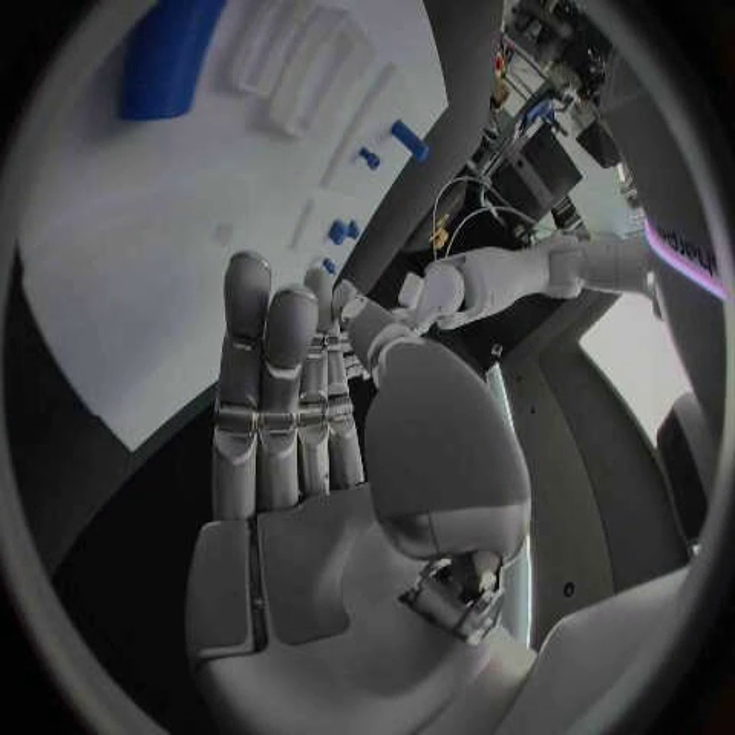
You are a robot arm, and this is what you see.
Prompt: What's the z-distance of pixel <262, 152> from the camera?
Response: ~9.6 cm

Prompt: Straight-line distance, pixel <322, 253> to pixel <262, 216>?
Response: ~13.9 cm

Prompt: For pixel <365, 138> and pixel <322, 253>, whose distance to the camera is larger?
Response: pixel <322, 253>

Prompt: Distance from pixel <284, 280> to pixel <254, 172>?
Response: ~14.2 cm

Prompt: So how far away from us is pixel <262, 216> in this picture?
Response: ~13.9 cm

Prompt: Find the distance between pixel <254, 172> and the camera.
Response: ~10.3 cm

